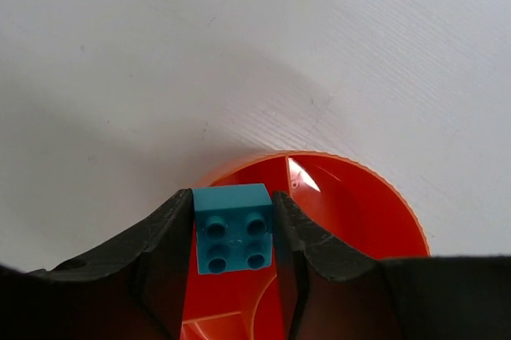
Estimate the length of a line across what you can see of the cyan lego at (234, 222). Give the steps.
Real span ≈ 3.5 cm
Endpoints: (232, 186), (237, 271)
Apparent span = √((237 - 232)² + (271 - 186)²) = 85 px
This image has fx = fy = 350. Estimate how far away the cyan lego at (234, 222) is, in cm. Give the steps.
Depth = focal length × real span / apparent span = 350 × 3.5 / 85 = 14.4 cm
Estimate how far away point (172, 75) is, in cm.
25.3
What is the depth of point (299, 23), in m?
0.267
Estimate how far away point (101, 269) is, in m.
0.069
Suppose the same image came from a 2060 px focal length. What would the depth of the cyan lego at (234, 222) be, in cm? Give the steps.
Depth = focal length × real span / apparent span = 2060 × 3.5 / 85 = 84.8 cm
